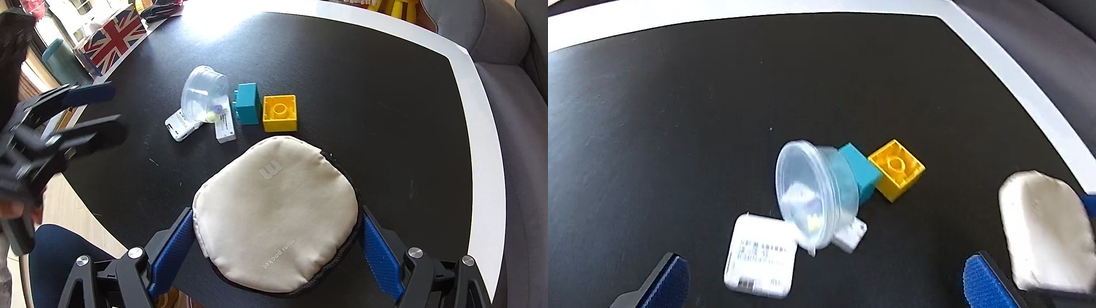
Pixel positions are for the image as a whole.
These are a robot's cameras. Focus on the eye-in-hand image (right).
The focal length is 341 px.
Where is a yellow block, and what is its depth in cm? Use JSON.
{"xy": [899, 168], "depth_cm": 24.4}
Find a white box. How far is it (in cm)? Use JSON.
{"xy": [760, 260], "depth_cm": 19.2}
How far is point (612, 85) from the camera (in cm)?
26.2
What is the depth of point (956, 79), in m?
0.370
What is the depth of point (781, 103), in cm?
28.6
